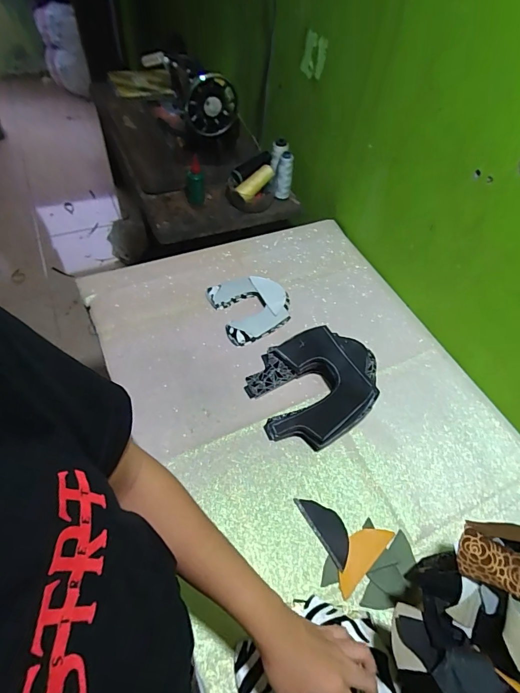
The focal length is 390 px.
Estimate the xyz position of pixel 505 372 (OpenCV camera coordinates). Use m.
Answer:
(0.441, 0.046, 0.704)

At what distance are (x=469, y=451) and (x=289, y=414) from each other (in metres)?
0.304

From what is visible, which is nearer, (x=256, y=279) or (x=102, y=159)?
(x=256, y=279)

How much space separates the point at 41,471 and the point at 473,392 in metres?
0.718

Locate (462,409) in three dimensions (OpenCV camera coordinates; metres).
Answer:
(0.358, 0.112, 0.691)

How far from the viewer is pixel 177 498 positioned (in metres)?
0.379

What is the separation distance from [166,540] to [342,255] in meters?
0.737

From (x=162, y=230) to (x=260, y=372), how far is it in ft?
1.475

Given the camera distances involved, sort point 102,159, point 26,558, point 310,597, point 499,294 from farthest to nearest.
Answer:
point 102,159
point 499,294
point 310,597
point 26,558

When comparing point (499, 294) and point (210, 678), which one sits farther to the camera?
point (499, 294)

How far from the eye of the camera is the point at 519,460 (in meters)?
0.639

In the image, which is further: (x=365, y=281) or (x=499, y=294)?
(x=365, y=281)

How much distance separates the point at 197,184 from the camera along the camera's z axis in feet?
3.062

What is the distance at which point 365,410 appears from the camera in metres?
0.621

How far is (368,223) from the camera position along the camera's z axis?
3.008 feet

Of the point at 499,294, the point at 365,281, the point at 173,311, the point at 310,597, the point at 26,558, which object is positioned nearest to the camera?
the point at 26,558

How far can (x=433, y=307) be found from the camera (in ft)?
2.714

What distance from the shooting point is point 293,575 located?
1.698 ft

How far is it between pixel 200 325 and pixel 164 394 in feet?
0.513

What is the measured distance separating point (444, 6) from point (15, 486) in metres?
0.807

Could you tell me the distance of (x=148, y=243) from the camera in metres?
1.732

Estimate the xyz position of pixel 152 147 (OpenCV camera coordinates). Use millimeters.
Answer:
(-293, -541, 1067)

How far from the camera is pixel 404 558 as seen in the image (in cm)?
53.6
